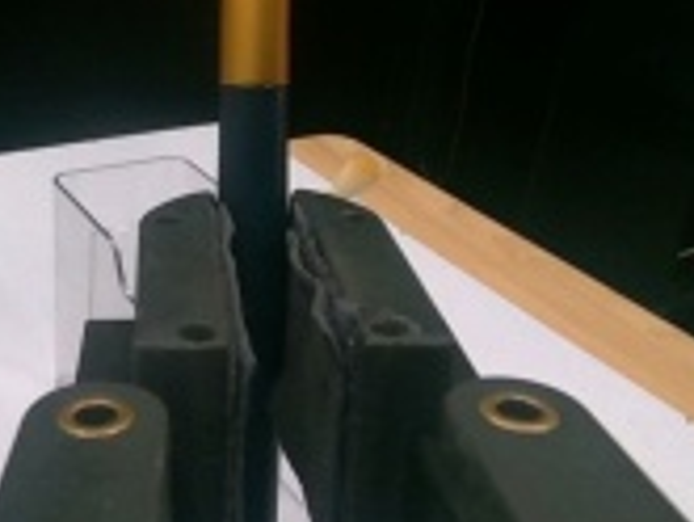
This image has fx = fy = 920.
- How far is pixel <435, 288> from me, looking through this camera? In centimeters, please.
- 53.3 centimeters
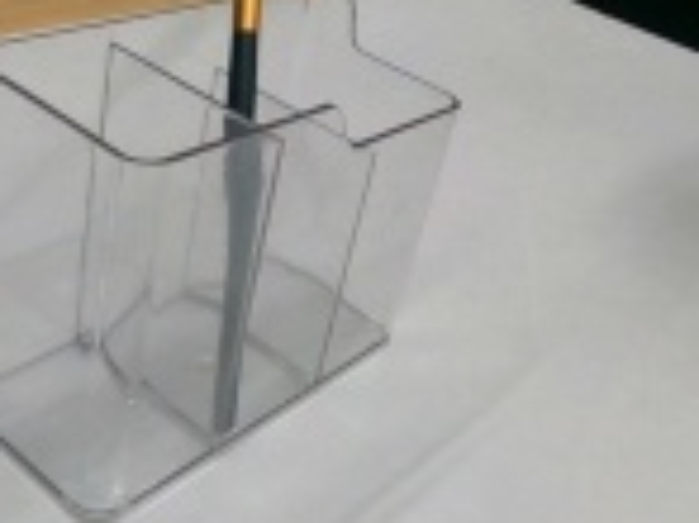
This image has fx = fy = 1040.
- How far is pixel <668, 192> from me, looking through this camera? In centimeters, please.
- 49.0 centimeters
